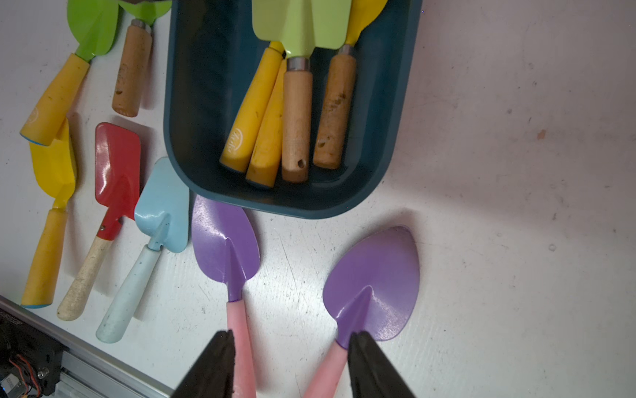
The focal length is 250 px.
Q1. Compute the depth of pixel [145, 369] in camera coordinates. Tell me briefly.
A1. Depth: 27.0 centimetres.

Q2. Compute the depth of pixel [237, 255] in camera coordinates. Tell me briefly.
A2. Depth: 24.0 centimetres.

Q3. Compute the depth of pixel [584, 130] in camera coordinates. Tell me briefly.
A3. Depth: 19.1 centimetres.

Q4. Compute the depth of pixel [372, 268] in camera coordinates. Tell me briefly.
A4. Depth: 21.3 centimetres.

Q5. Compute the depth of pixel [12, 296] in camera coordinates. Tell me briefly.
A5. Depth: 30.7 centimetres.

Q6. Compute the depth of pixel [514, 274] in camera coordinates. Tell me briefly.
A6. Depth: 20.2 centimetres.

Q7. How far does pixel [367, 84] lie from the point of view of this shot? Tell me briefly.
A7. 21.0 centimetres.

